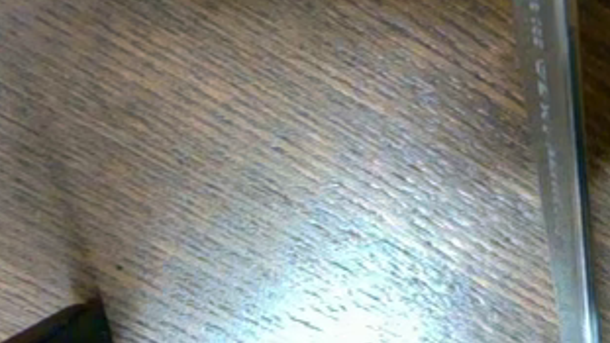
### Give the 3D distance separating the spot at (440, 134) and the metal handle seen at (542, 49). In cm, please.
1.7 cm.

### Is the separation between the metal handle seen at (542, 49) and the camera under 4 cm? Yes or no?
No.

### What's the depth to the spot at (440, 134), in cm?
8.1 cm.

